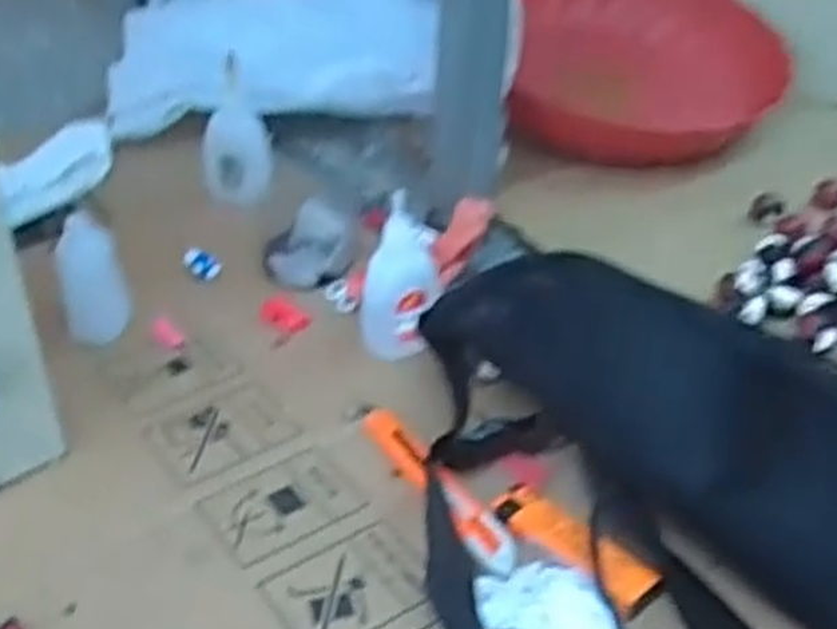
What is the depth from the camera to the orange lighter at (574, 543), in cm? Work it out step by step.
Edges: (503, 492), (650, 601)
Real size parallel to the image plane: about 8.2 cm
Apparent size = sqrt((650 - 503)^2 + (601 - 492)^2) = 183 px
Focal length: about 1030 px
Distance = focal length * real size / apparent size = 1030 * 8.2 / 183 = 46.2 cm
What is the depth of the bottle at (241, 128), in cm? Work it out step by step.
Edges: (229, 51), (241, 206)
Real size parallel to the image plane: about 10.3 cm
Apparent size = sqrt((241 - 229)^2 + (206 - 51)^2) = 155 px
Distance = focal length * real size / apparent size = 1030 * 10.3 / 155 = 68.4 cm
